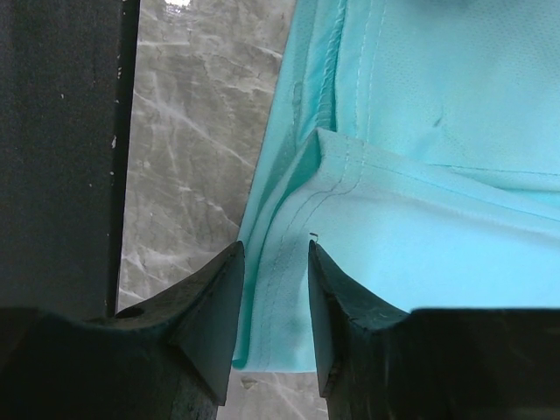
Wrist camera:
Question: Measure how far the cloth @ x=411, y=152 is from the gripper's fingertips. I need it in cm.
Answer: 7.1 cm

